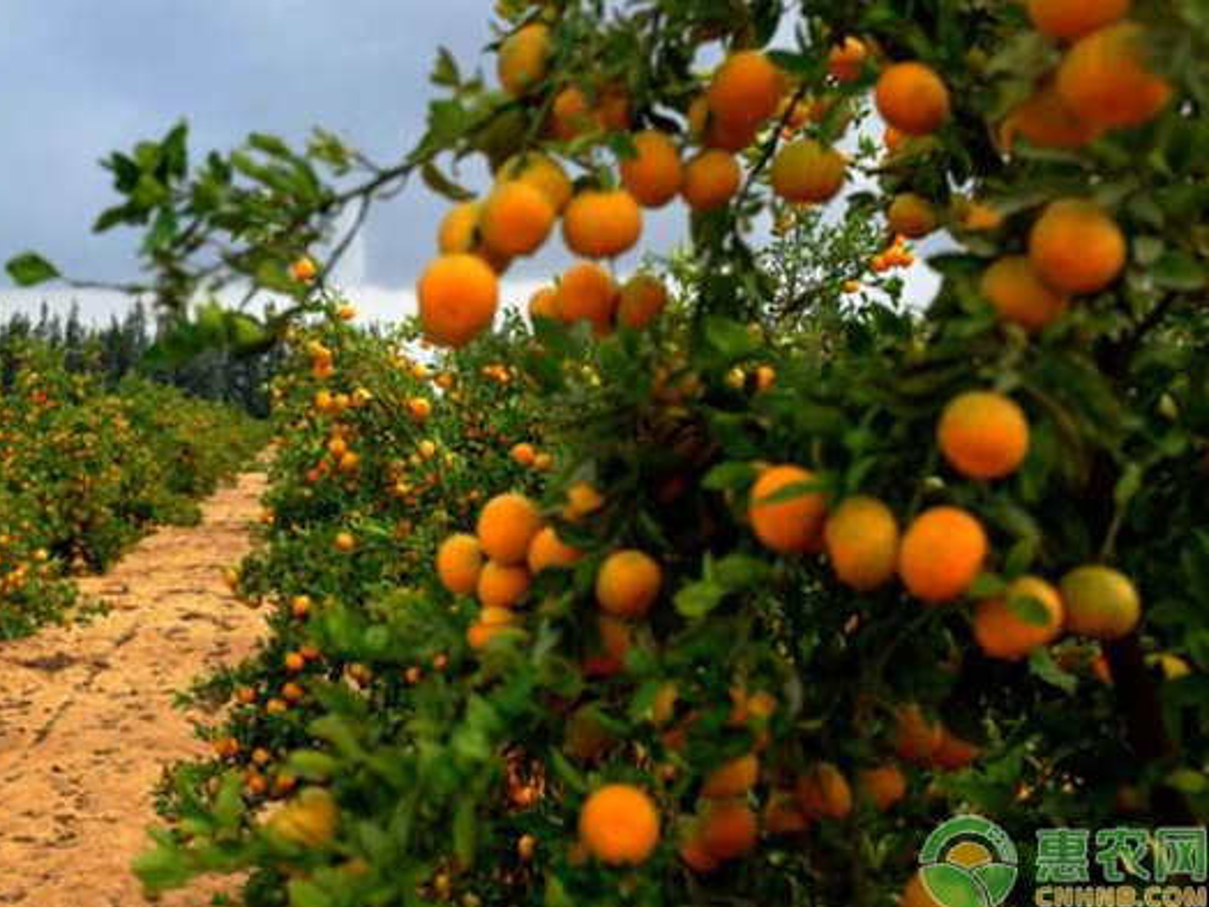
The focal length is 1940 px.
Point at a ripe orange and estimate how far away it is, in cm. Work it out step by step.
Position in the image: (1113, 79)
Edge pixels: (1071, 49), (1159, 111)
Size in pixels = √((1159 − 1071)² + (111 − 49)²) = 108 px
True size ≈ 7.2 cm
Depth = focal length × true size ÷ size in pixels = 1940 × 7.2 ÷ 108 = 129.3 cm
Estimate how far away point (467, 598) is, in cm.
158.0
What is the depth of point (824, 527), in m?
1.414
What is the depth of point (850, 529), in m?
1.375
